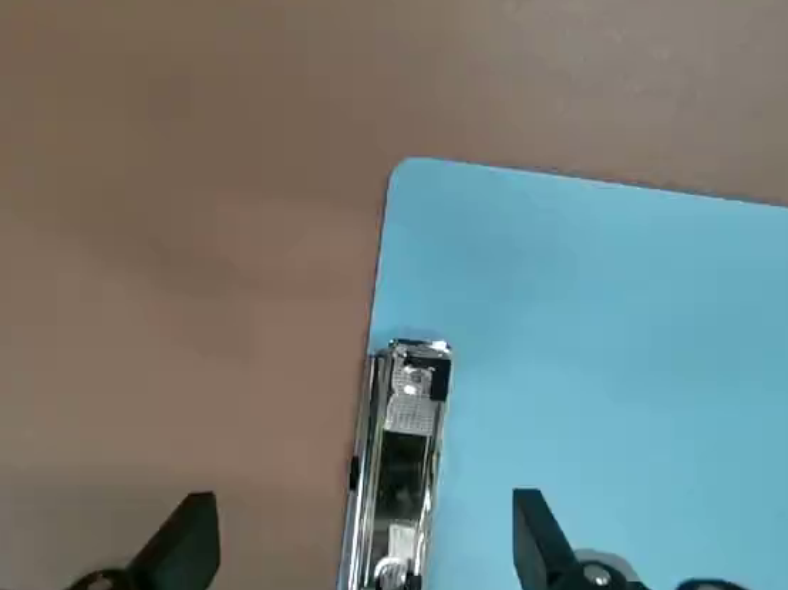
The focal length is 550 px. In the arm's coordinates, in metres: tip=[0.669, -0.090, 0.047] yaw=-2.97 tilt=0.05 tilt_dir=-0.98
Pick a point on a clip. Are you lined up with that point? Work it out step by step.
Clip: pixel (403, 478)
Going straight down, the gripper lands at: (377, 455)
Error right in the picture ~ 0.009 m
Error up in the picture ~ -0.008 m
Picture right, in the arm's axes = (cos(yaw), sin(yaw)) = (cos(-2.97), sin(-2.97)) = (-0.985, -0.171)
Picture up, in the arm's axes = (-sin(yaw), cos(yaw)) = (0.171, -0.985)
Move = error right * picture right + error up * picture up = 0.009 * (-0.985, -0.171) + (-0.008) * (0.171, -0.985) = (-0.010, 0.006) m
Goal = tip + move = (0.669, -0.090) + (-0.010, 0.006) = (0.659, -0.084) m
Length of the move = sqrt((-0.010)**2 + 0.006**2) = 0.012 m
Lined up (within 0.02 m)? 0.012 < 0.02, so yes
